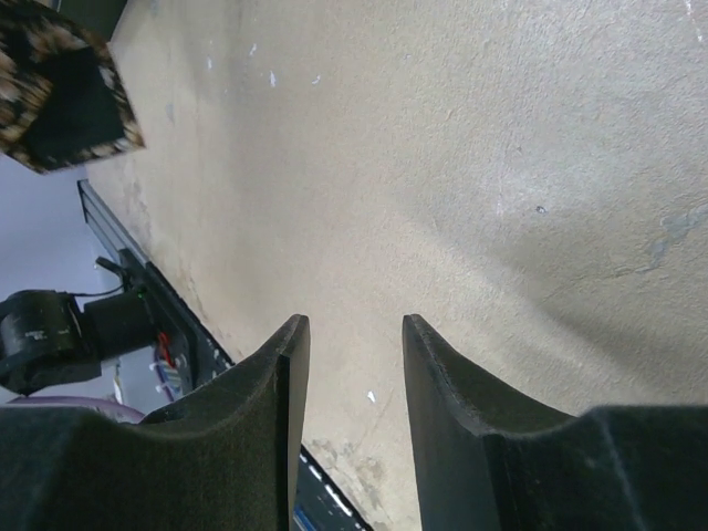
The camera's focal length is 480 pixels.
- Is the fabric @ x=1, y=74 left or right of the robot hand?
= left
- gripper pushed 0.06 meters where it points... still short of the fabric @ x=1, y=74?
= yes
